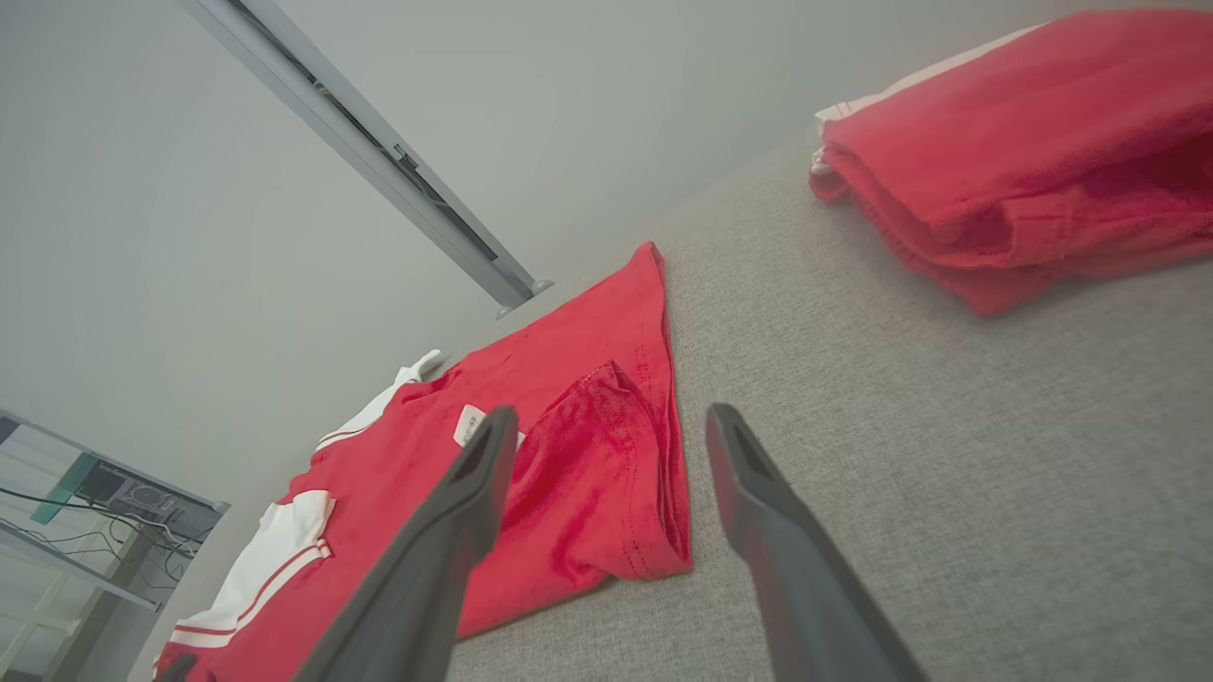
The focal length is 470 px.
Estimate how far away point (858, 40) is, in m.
0.52
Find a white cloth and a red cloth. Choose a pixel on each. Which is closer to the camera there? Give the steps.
White cloth: at (288, 546), depth ≈ 33.8 cm
Red cloth: at (1025, 169), depth ≈ 14.1 cm
Depths: 14.1 < 33.8
Closer to the camera: red cloth
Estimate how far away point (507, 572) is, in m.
0.20
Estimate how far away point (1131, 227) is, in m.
0.13
